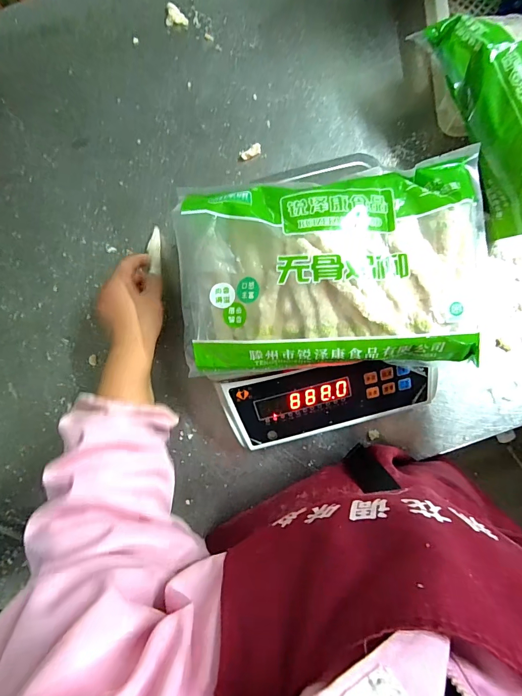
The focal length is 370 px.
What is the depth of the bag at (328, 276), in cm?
38.1
